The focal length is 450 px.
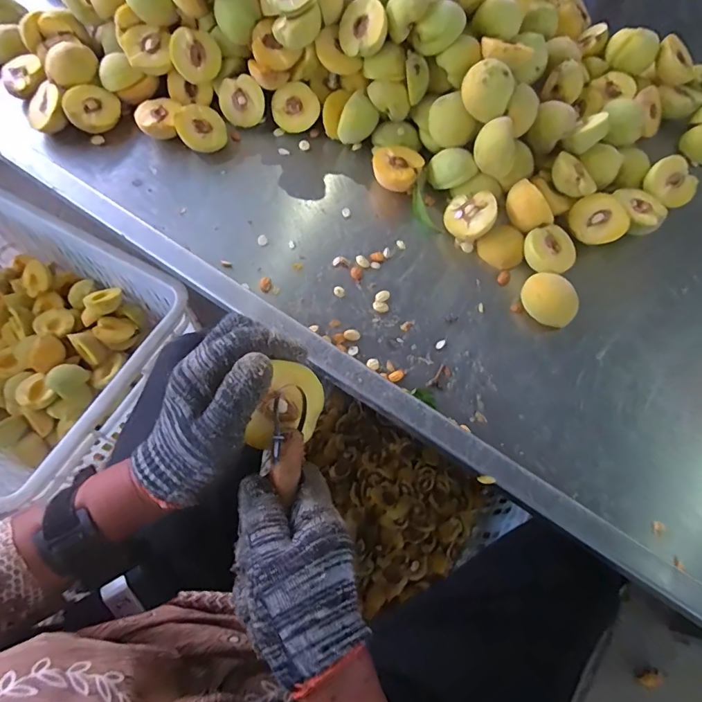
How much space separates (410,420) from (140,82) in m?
0.57

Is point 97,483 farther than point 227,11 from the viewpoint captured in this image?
No

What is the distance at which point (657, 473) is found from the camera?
0.45 m

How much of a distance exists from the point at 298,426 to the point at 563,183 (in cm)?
44.5

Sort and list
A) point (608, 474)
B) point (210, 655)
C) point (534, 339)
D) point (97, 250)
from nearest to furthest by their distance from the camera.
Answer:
point (210, 655)
point (608, 474)
point (534, 339)
point (97, 250)

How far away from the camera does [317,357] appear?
440 millimetres

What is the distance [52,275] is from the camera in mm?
844

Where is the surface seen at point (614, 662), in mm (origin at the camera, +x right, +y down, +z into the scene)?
(460, 544, 794)

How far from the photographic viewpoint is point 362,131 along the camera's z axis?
1.976 ft

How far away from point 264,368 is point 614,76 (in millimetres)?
674

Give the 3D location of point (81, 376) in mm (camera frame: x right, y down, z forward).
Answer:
(-446, 42, 753)

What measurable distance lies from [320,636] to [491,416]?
0.30 meters

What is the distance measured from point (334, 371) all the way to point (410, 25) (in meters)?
0.42

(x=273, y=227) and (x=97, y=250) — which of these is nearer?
(x=273, y=227)

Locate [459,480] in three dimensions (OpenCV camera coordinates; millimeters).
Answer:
(187, 223, 784)

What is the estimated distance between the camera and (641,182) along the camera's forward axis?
1.870ft

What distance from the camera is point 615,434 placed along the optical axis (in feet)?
1.55

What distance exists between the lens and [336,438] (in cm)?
78.3

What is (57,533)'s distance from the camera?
286mm

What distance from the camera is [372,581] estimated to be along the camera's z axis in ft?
2.19

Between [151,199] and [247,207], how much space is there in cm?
12.3

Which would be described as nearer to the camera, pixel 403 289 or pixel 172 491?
pixel 172 491

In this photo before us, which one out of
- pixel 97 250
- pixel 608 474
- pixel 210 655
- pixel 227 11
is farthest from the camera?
pixel 97 250
